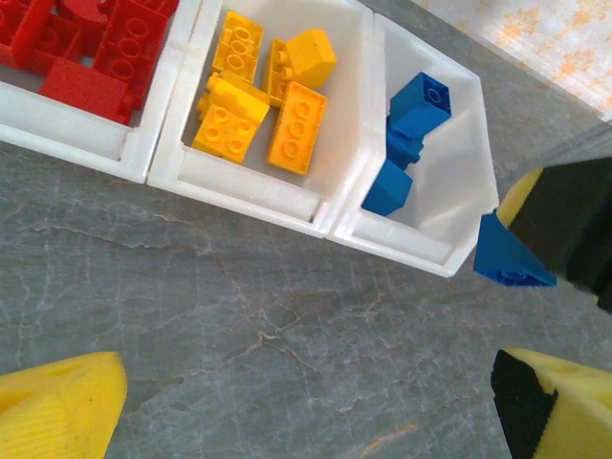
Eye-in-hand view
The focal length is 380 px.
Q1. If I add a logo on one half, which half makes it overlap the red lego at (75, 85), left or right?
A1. Left

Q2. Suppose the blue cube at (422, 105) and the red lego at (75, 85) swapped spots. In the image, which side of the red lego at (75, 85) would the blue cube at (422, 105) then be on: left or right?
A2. Left

